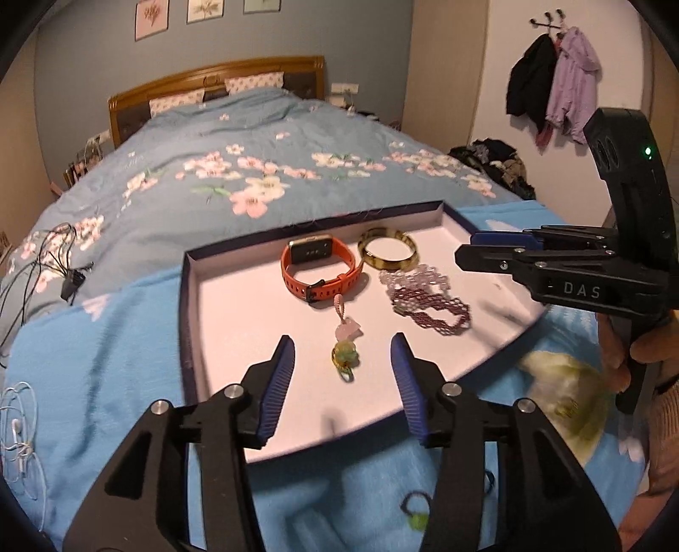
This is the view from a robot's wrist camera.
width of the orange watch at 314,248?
2.7 in
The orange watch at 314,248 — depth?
9.4 in
